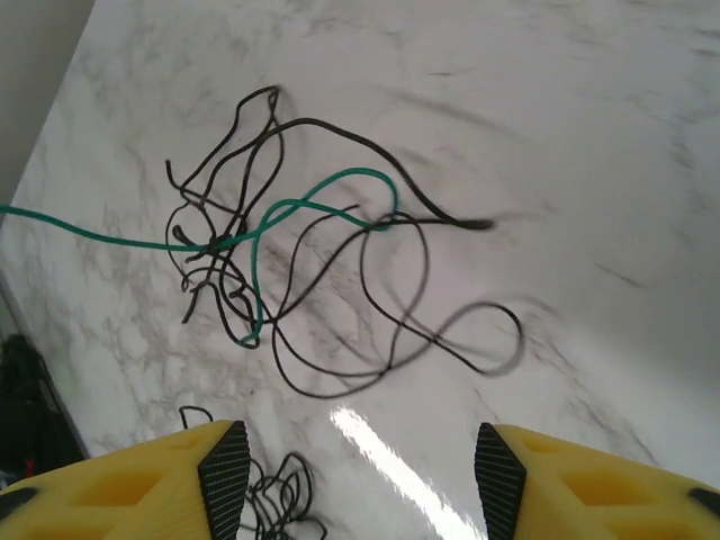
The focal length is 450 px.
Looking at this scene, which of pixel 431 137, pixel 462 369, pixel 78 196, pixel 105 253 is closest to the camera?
pixel 462 369

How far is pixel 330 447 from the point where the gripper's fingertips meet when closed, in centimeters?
13.7

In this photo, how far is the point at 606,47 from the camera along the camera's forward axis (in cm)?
17.8

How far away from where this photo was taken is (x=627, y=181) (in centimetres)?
16.6

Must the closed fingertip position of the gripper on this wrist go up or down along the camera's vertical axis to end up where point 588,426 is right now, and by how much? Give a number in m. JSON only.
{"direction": "down", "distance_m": 0.020}

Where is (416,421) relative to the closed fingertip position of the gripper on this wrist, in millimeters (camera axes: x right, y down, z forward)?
(25, 30, 104)

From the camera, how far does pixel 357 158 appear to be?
0.786ft

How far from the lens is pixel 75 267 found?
0.395 metres

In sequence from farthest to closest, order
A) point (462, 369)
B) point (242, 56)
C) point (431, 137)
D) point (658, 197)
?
1. point (242, 56)
2. point (431, 137)
3. point (462, 369)
4. point (658, 197)

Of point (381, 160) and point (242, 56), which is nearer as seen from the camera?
point (381, 160)

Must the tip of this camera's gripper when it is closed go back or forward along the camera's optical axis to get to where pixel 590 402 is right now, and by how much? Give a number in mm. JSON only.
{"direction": "forward", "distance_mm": 69}

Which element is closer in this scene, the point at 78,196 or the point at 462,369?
the point at 462,369

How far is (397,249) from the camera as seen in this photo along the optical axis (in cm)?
21.7

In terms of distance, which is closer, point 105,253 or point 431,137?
point 431,137

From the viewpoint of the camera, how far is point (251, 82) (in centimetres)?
30.0

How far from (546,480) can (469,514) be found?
13.2cm

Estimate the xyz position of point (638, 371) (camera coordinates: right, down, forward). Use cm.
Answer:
(9.8, 3.5, 15.5)

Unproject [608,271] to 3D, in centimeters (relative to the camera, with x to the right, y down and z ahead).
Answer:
(9.3, -0.1, 16.5)

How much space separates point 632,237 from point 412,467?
5.10 inches

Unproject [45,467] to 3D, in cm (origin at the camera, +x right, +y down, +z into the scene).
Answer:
(-25.3, 15.6, 35.4)

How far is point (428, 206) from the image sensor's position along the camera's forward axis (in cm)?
21.1

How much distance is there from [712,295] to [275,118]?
24.2 centimetres

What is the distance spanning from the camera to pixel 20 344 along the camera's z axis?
0.418 m

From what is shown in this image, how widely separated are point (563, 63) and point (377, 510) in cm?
21.2

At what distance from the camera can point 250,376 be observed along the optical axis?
25.7 cm

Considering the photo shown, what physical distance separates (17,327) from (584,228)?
515mm

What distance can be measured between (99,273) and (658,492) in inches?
15.96
